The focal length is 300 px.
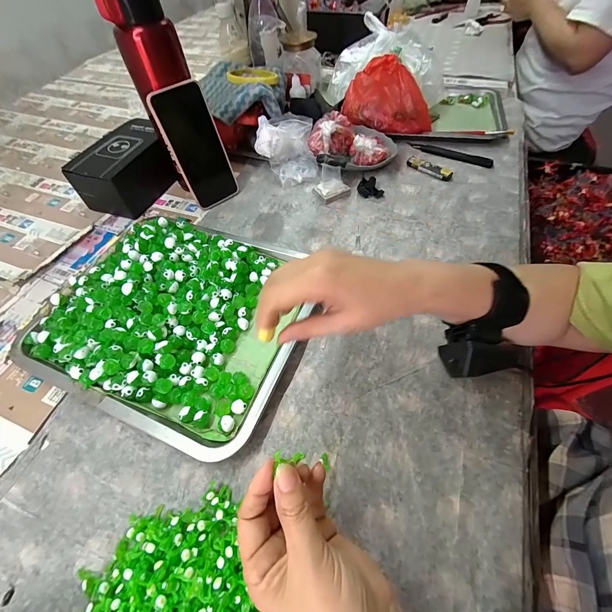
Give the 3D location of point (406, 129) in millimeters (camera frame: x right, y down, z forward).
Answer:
(182, -320, 547)

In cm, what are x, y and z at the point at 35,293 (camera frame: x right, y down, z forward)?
(-37.2, -1.7, 41.5)

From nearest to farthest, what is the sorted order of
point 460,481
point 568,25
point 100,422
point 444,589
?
point 444,589
point 460,481
point 100,422
point 568,25

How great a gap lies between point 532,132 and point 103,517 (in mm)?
1238

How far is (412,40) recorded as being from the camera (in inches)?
22.79

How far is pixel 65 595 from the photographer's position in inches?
9.22

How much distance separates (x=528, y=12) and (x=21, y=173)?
122.9 centimetres

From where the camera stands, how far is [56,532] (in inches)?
10.20

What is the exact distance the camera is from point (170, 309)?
13.48 inches

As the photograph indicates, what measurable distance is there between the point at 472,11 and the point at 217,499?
1404 mm

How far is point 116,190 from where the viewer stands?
0.46m

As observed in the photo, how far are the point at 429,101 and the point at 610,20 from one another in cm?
45.3

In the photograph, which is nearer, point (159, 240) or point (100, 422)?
point (100, 422)

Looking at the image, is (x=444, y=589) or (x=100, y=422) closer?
(x=444, y=589)

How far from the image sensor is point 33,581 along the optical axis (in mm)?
240

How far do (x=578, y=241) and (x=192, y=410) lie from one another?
0.86 m

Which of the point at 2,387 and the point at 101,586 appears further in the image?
the point at 2,387

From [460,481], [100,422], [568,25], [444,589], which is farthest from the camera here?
[568,25]

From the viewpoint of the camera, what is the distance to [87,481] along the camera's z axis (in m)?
0.28

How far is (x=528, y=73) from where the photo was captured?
0.84 metres

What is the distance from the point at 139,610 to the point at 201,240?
36.7 centimetres

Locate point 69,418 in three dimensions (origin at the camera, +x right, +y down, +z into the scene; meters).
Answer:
(-0.246, 0.117, 0.314)

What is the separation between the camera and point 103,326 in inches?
13.29
